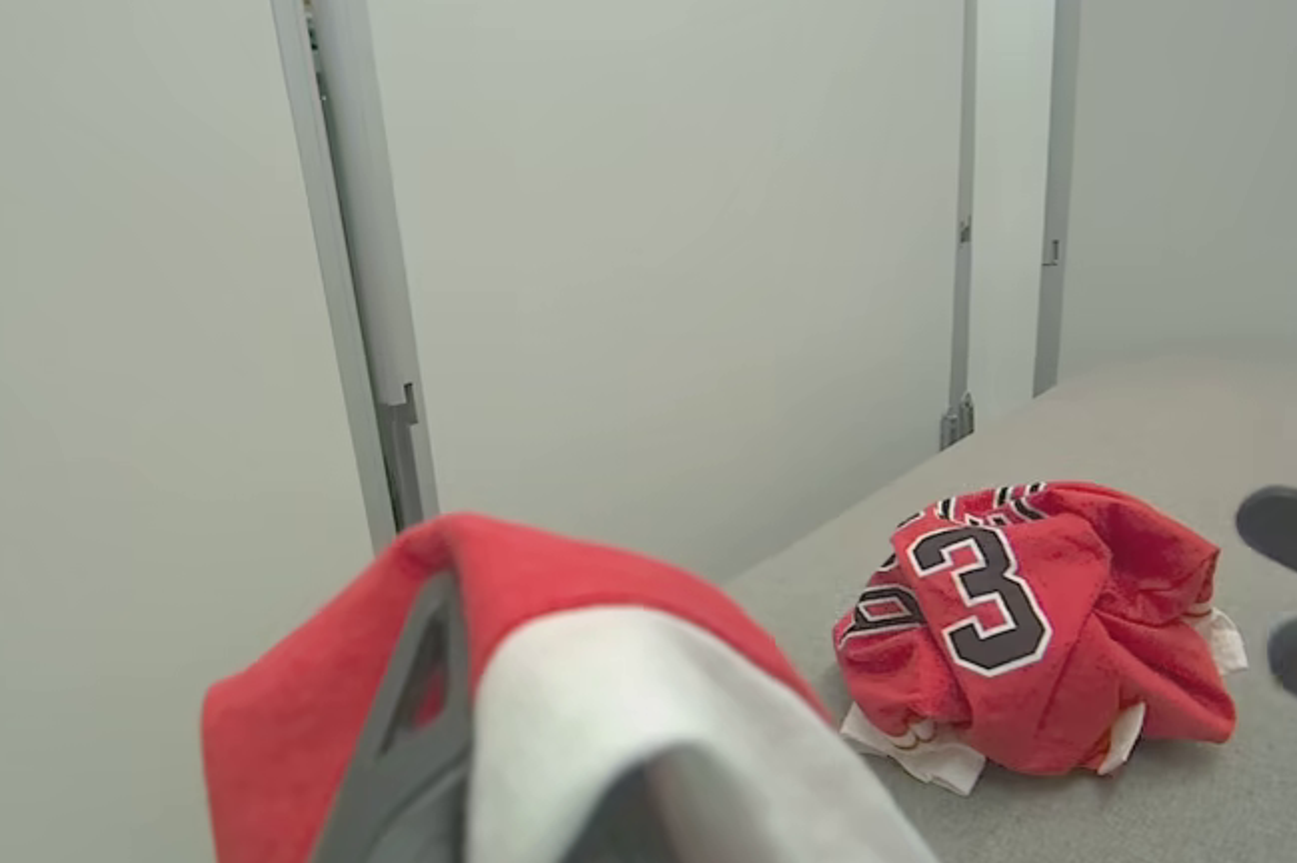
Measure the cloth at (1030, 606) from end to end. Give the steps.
True span ≈ 13.7 cm
Edge pixels: (1012, 487), (1055, 771)
Span in pixels = √((1055 - 1012)² + (771 - 487)²) = 287 px
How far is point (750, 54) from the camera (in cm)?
101.3
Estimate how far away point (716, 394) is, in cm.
109.4
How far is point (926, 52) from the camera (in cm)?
127.9
